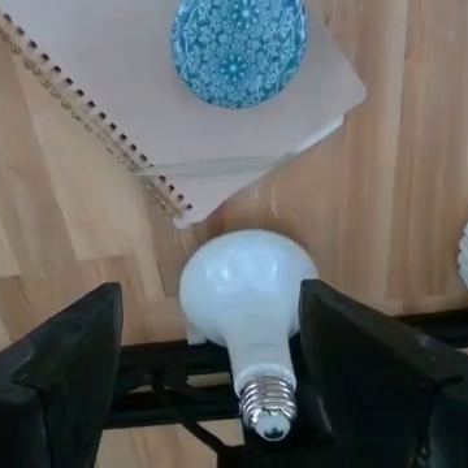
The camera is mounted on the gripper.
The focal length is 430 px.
(1) Relative to the photo, should the lightbulb at 245,302 be pushed down or up so it arrives at the spiral notebook at 148,78?
Solution: up
(2) If the robot picked up the spiral notebook at 148,78, would it need to carry it left or right to reach the lightbulb at 245,302?
Solution: right
(3) Hey, the gripper's getting a bit close to the blue round blob at 241,47 — which way should it scoot sideways to back off?
Solution: left
(4) To be placed on the lightbulb at 245,302, does the blue round blob at 241,47 have to go down or up in the frame?
Solution: down
